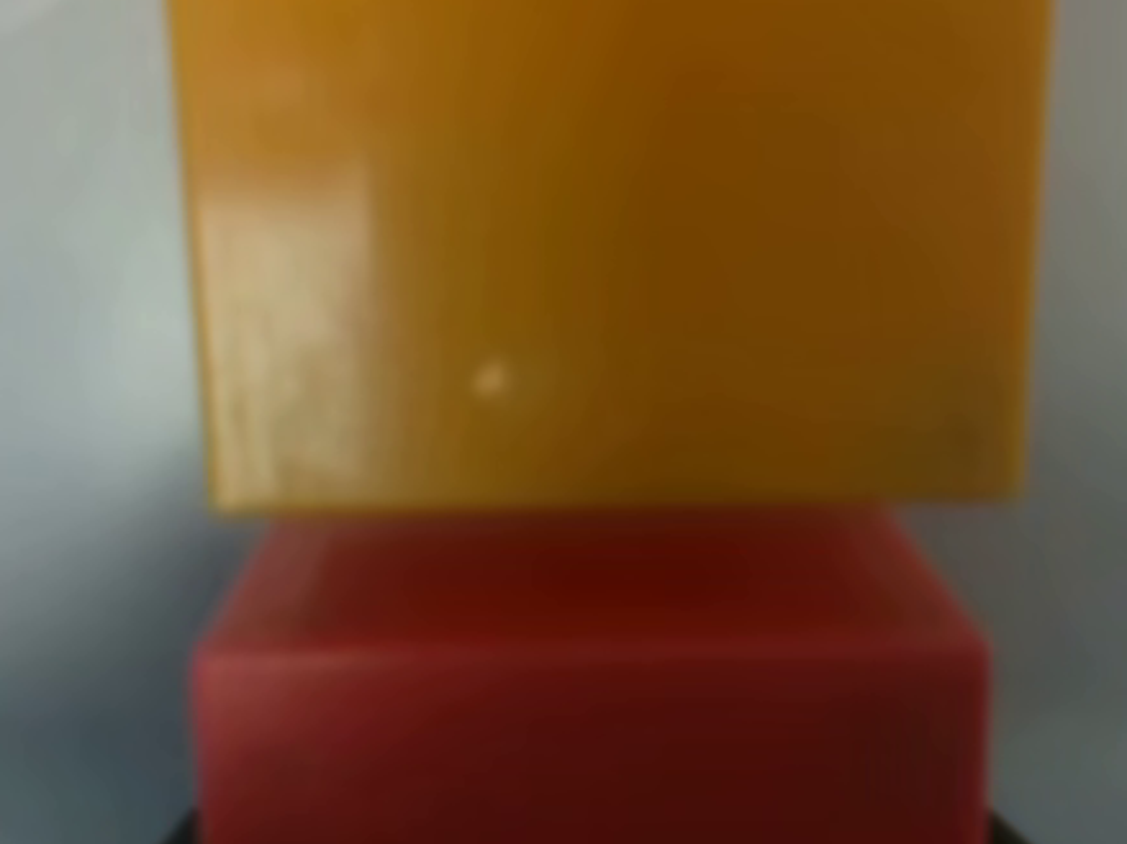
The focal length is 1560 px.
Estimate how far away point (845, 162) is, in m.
0.07
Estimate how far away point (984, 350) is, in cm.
7.6
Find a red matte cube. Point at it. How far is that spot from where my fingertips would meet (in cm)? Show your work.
Where the fingertips would meet: at (538, 827), depth ≈ 12.0 cm
Red matte cube: at (589, 783), depth ≈ 8.0 cm
Forward = object depth - fingertip depth = 8.0 - 12.0 = -4.0 cm
Right of the fingertips ≈ 0.2 cm
Down from the fingertips ≈ -1.2 cm
Distance = √(forward² + right² + down²) = √((-4.0)² + 0.2² + (-1.2)²) = 4.2 cm
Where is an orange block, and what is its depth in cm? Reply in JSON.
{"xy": [612, 142], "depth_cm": 7.3}
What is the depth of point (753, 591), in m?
0.09
